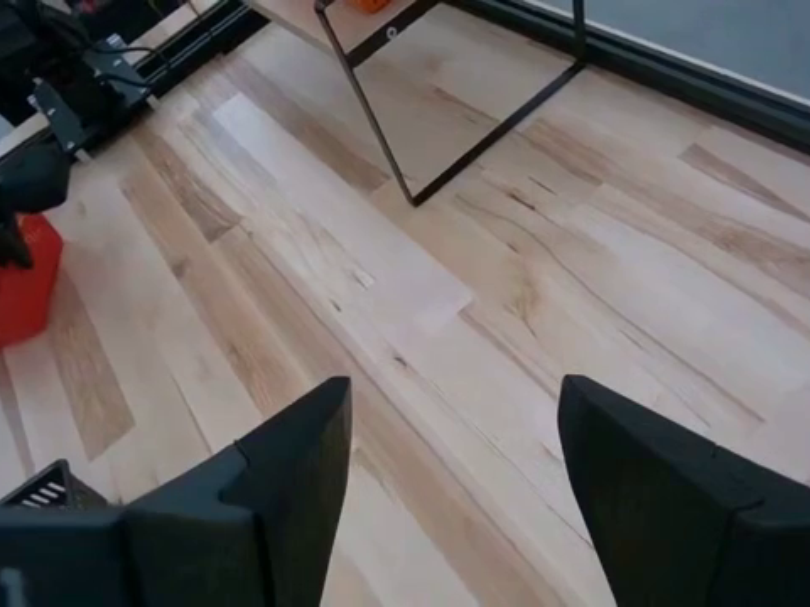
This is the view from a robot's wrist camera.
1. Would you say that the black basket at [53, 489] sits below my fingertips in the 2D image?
Yes.
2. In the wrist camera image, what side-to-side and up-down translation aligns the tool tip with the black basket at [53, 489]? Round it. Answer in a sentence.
Lining the jaws up with the black basket requires a translation of 0.25 metres to the left and 0.19 metres down.
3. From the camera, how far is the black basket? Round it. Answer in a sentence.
The black basket is at a depth of 0.37 metres.
